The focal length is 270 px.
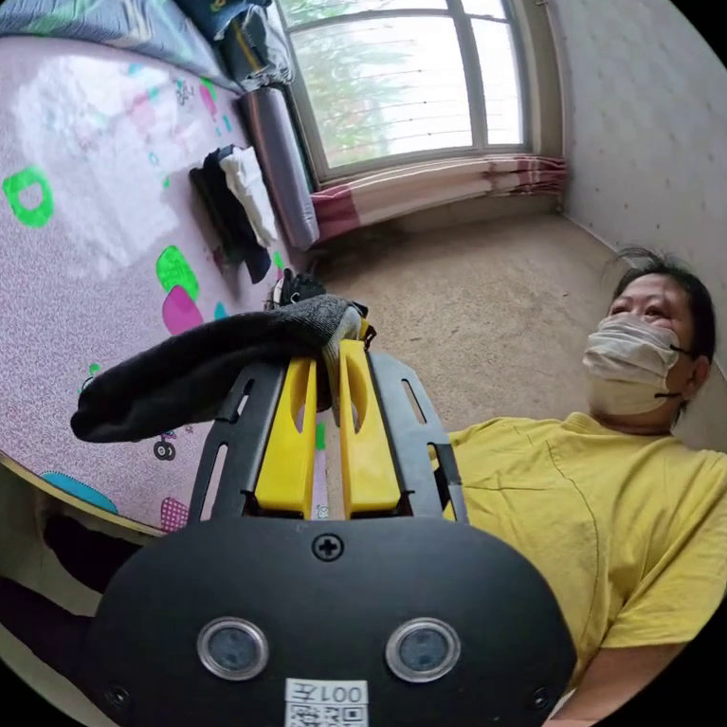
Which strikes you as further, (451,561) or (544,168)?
(544,168)

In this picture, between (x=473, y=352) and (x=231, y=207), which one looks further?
(x=473, y=352)

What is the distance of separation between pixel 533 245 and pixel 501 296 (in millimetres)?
967

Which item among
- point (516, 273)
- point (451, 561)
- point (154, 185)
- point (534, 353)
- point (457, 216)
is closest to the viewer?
point (451, 561)

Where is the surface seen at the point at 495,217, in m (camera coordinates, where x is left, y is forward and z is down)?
(-1.478, 2.465, -1.549)

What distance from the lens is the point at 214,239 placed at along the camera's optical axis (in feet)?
2.12

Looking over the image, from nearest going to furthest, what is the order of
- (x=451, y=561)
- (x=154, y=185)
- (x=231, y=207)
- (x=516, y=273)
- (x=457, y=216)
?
1. (x=451, y=561)
2. (x=154, y=185)
3. (x=231, y=207)
4. (x=516, y=273)
5. (x=457, y=216)

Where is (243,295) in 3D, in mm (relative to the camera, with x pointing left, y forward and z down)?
(398, 808, -225)

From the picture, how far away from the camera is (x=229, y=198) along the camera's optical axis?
2.108ft

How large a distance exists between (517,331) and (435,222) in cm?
156.7

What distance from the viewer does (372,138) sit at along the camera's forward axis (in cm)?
204.7

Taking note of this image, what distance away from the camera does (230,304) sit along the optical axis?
71.5cm

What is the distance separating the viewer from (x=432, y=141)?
211.2 cm

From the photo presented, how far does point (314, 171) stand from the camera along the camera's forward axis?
2.04 m

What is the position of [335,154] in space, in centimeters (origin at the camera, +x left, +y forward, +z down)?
(23.5, 209.1, -202.7)

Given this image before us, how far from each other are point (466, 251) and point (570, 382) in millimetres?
1404

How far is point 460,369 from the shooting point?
4.498ft

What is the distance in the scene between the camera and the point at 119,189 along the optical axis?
0.940ft

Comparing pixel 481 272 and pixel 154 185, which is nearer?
pixel 154 185

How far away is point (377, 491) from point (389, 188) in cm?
236.5

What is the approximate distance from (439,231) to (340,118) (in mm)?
1468

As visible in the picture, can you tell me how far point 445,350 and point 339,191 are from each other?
58.76 inches

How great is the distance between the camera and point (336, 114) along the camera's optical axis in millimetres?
1808
